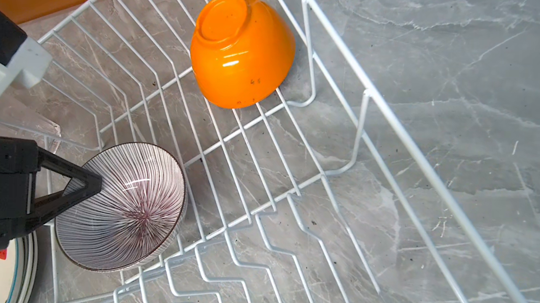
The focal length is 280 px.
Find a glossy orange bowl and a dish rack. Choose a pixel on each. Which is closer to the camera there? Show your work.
Glossy orange bowl: pixel (242, 45), depth ≈ 26.1 cm
Dish rack: pixel (191, 298), depth ≈ 28.8 cm
Compare the depths: 26.1 < 28.8
Closer: glossy orange bowl
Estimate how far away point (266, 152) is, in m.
0.303
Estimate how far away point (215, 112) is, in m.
0.342
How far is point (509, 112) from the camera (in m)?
0.238
